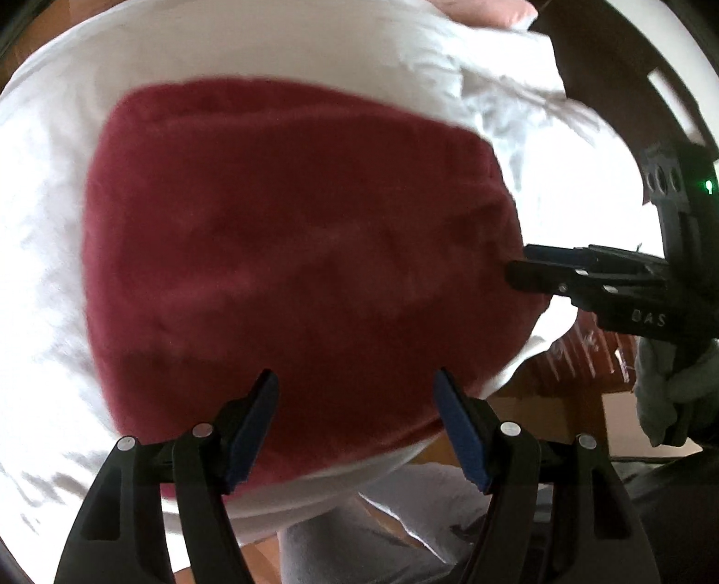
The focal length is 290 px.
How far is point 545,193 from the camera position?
334 mm

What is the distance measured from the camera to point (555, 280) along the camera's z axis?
0.14 m

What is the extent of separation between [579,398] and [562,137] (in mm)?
1068

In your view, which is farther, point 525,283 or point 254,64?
point 254,64

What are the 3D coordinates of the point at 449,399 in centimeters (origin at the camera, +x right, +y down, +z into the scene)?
(3.4, 4.1, 10.0)

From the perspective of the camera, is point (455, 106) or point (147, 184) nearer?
point (147, 184)

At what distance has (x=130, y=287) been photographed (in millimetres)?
106

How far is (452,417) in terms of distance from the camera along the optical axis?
9.7 centimetres

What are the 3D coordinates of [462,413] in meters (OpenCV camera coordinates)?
(0.035, 0.041, 0.087)

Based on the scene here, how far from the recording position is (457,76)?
1.206ft

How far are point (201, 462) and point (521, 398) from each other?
4.956 feet

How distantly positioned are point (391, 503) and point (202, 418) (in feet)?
1.79

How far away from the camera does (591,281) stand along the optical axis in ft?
0.40

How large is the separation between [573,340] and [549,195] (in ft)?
2.64

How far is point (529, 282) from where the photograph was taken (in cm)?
15.3

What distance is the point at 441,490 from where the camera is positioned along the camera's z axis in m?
0.40

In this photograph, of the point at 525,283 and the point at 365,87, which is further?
the point at 365,87
